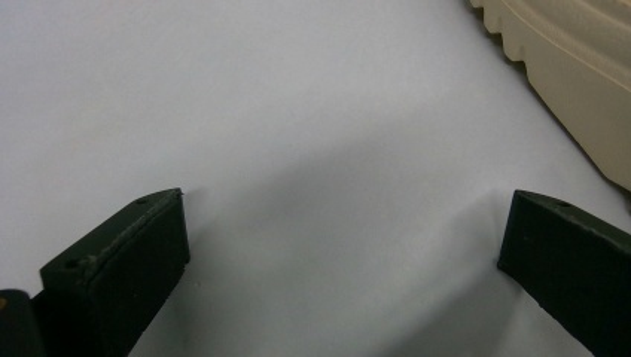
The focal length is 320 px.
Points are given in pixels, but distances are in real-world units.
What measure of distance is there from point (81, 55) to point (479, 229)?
16.6 centimetres

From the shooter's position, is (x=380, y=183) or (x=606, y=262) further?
(x=380, y=183)

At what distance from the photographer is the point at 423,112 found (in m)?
0.121

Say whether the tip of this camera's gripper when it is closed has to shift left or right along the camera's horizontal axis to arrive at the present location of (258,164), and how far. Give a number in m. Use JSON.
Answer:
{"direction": "left", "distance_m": 0.030}

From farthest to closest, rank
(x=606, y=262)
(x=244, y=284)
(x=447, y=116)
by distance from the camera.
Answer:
1. (x=447, y=116)
2. (x=244, y=284)
3. (x=606, y=262)

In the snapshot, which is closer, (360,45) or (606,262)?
(606,262)

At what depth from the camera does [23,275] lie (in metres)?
0.086

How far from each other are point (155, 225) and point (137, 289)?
0.54 inches

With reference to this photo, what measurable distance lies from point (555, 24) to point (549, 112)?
0.031 m

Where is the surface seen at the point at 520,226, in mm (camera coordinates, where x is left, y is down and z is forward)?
(-52, 12, 80)

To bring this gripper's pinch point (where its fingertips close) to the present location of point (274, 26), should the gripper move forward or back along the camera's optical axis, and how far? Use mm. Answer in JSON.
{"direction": "forward", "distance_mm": 26}

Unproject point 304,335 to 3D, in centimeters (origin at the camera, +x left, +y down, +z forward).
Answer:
(0.3, 4.4, 8.9)

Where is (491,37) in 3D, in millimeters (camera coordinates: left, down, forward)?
(-76, -60, 137)

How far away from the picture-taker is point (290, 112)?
120 millimetres

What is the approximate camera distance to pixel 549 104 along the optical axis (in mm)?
120

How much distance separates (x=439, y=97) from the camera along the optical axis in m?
0.123

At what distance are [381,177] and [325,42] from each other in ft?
0.213

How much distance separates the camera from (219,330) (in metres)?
0.090

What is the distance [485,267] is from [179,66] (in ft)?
0.434

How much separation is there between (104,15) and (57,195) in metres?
0.086

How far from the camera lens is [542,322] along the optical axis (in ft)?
0.264

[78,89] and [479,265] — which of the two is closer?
[479,265]

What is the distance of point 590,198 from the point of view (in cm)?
10.6

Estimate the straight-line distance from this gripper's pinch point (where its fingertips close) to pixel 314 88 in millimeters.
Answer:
44

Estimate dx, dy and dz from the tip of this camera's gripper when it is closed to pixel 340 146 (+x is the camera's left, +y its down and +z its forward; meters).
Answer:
(0.001, -0.018, 0.002)

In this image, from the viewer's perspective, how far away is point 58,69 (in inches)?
5.07

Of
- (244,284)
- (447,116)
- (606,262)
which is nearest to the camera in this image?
(606,262)
